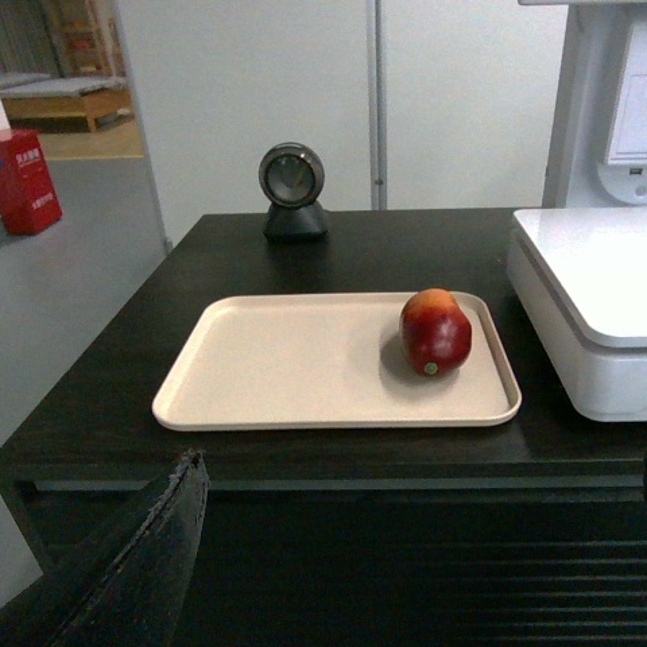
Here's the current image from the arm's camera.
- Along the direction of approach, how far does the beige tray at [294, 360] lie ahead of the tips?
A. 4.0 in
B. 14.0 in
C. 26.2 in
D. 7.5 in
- B. 14.0 in
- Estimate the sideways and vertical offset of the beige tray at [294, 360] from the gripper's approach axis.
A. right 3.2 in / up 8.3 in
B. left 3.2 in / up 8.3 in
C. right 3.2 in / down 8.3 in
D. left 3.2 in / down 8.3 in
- D. left 3.2 in / down 8.3 in
